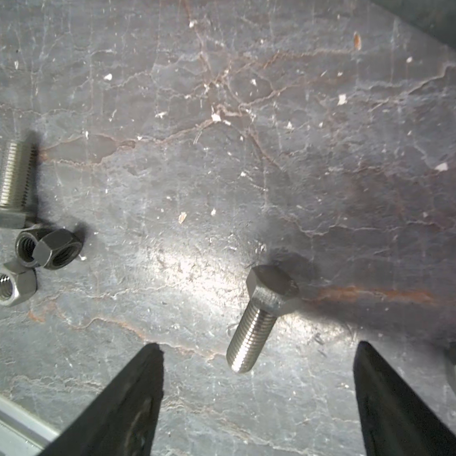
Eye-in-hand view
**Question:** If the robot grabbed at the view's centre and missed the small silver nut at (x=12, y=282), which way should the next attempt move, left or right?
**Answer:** left

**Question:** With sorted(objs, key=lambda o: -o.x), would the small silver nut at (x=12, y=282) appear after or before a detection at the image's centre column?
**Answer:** after

